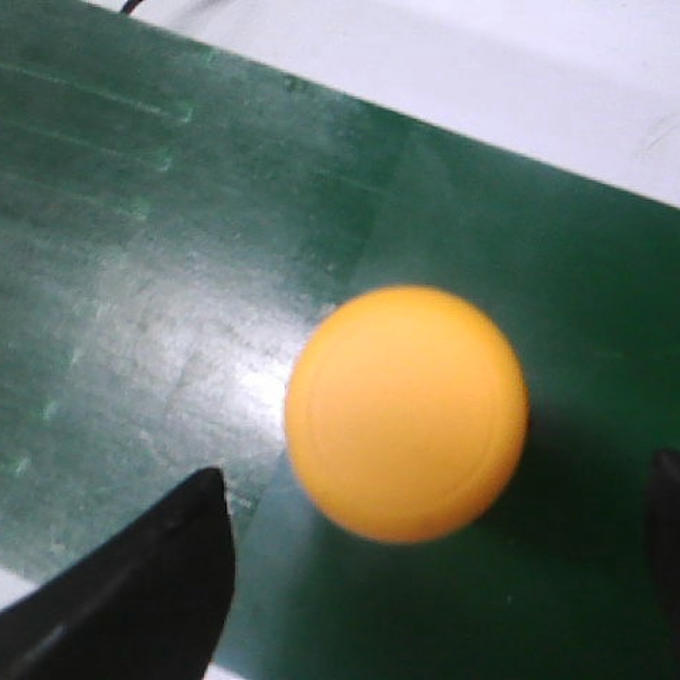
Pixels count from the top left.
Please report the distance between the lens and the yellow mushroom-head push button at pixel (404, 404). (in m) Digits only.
0.101

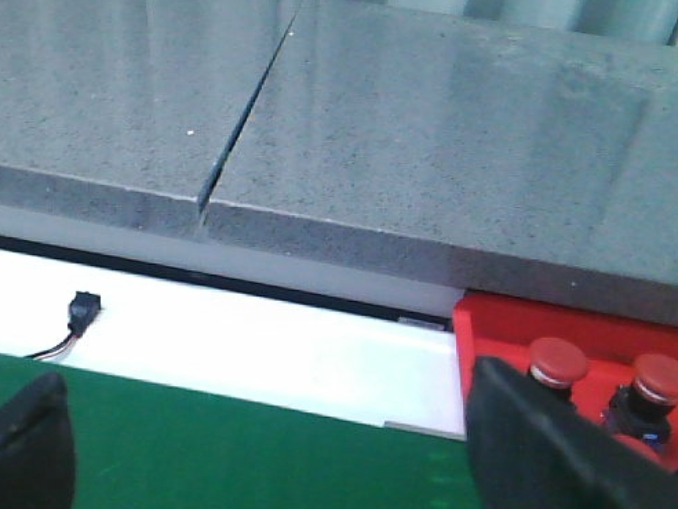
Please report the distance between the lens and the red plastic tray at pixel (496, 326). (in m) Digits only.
0.558

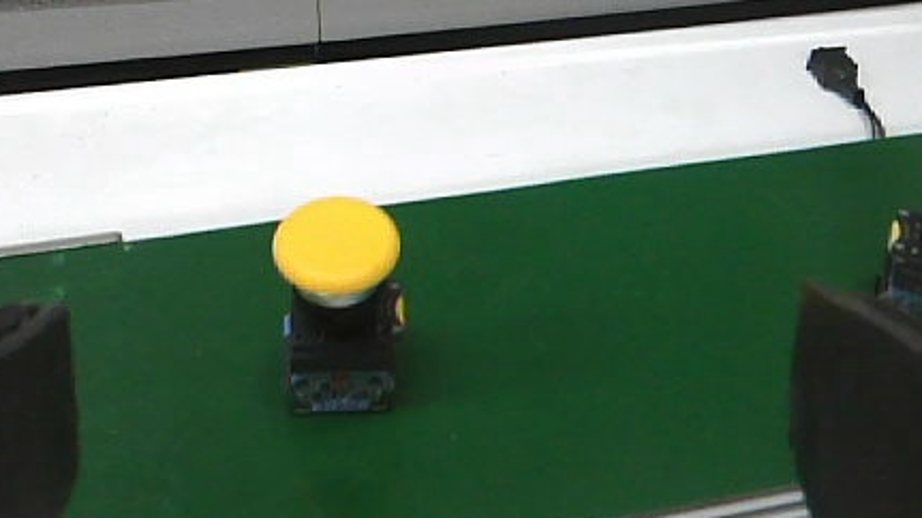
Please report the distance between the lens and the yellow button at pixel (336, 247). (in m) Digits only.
0.324

